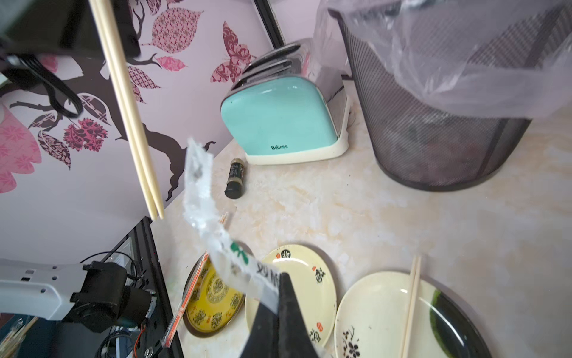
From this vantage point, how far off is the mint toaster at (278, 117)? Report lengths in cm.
Around 40.3 cm
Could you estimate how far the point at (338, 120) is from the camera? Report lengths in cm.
Around 41.8 cm
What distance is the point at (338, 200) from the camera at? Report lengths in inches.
Around 15.3 in
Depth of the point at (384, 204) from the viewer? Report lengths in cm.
Around 34.5 cm
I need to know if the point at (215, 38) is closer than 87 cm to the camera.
Yep
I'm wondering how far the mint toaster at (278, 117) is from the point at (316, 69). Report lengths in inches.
Around 4.2 in
